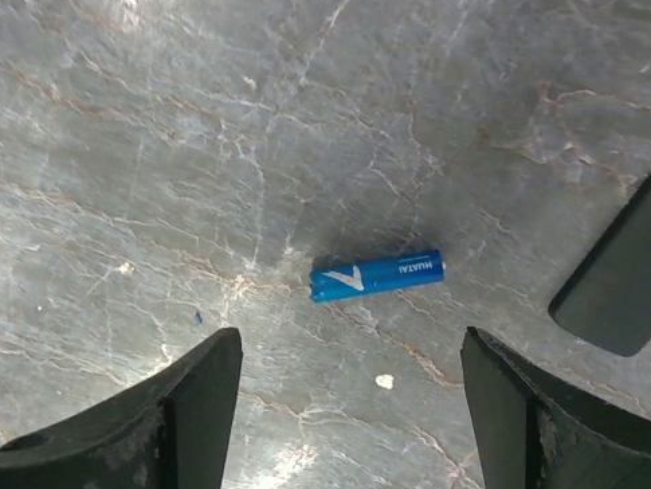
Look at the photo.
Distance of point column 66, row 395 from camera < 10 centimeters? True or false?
false
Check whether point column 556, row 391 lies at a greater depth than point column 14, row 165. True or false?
false
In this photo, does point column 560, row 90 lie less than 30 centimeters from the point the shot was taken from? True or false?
true
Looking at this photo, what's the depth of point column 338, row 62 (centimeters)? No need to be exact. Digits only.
15
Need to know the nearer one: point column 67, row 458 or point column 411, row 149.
point column 67, row 458
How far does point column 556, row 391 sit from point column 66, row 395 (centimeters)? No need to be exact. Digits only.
18
